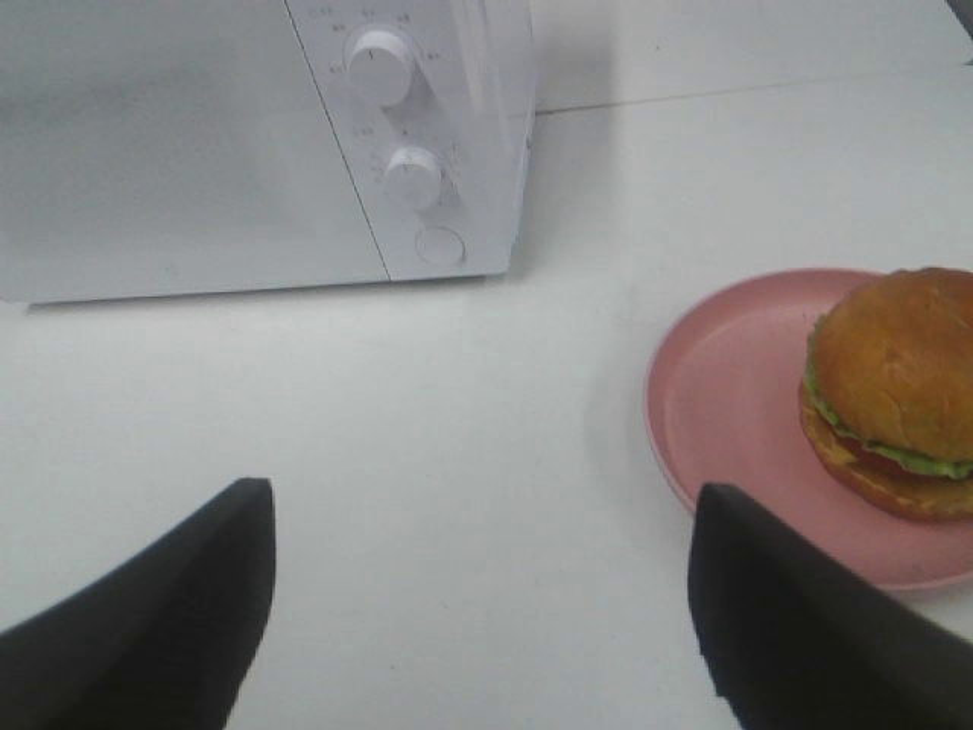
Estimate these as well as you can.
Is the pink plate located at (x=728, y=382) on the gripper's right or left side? right
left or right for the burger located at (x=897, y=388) right
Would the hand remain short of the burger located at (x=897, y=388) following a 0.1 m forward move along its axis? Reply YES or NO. YES.
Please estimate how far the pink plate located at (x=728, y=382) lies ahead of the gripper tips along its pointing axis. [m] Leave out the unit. 0.312
